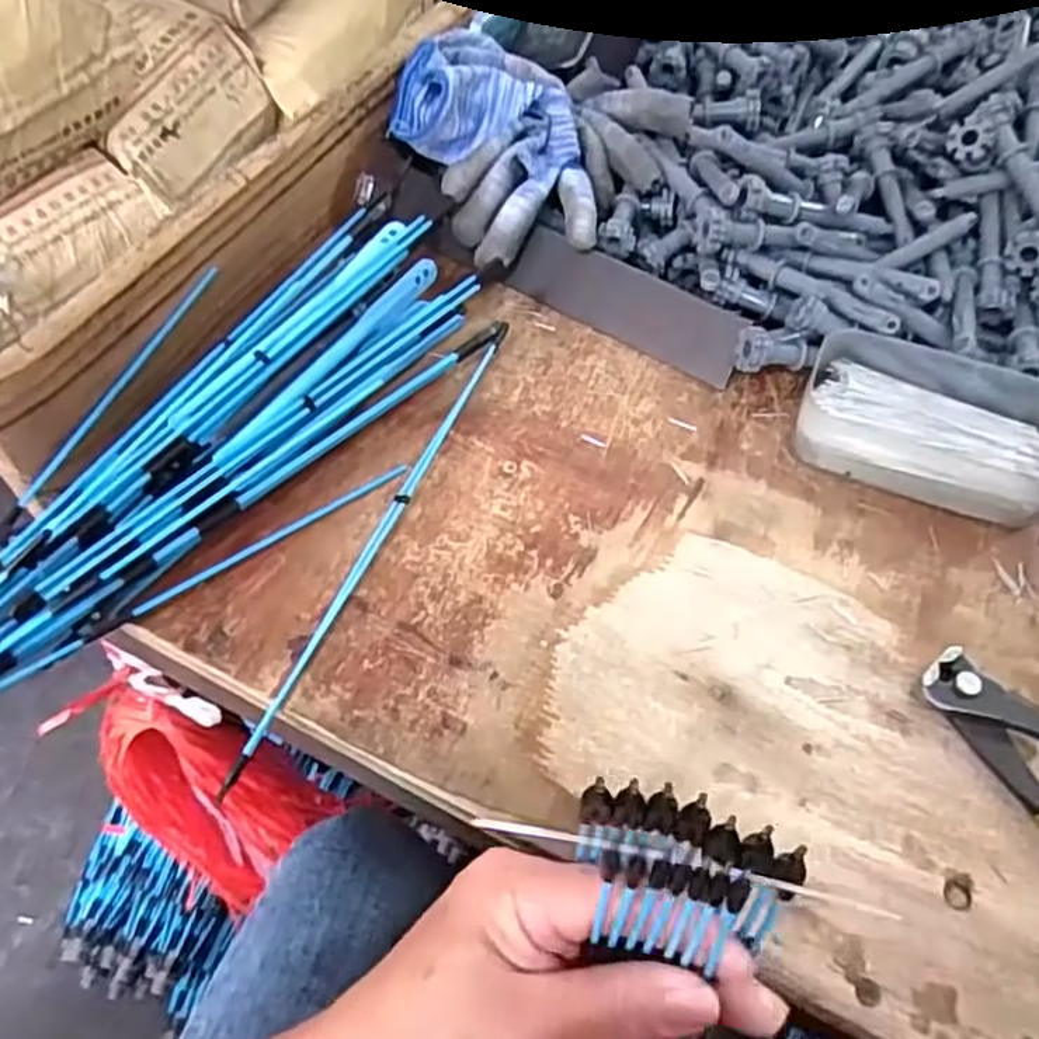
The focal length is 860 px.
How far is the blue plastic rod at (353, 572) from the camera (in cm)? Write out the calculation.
Endpoints: (498, 323), (236, 781)
Actual size ≈ 23.6 cm
Size in the image = √((498 - 236)² + (781 - 323)²) = 528 px
Depth = focal length · actual size / size in the image = 860 · 23.6 / 528 = 38.4 cm
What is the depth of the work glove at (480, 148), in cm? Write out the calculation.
Endpoints: (480, 32), (480, 269)
Actual size ≈ 12.6 cm
Size in the image = 269 - 32 = 237 px
Depth = focal length · actual size / size in the image = 860 · 12.6 / 237 = 45.7 cm
